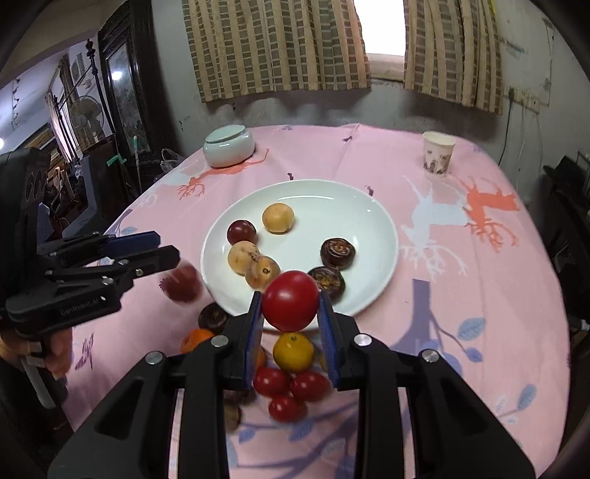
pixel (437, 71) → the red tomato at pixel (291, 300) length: 1.012 meters
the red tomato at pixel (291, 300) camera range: 0.105 meters
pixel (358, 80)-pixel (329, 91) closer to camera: Pixel (358, 80)
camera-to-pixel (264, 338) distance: 0.227 meters
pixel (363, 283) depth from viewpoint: 0.250 meters
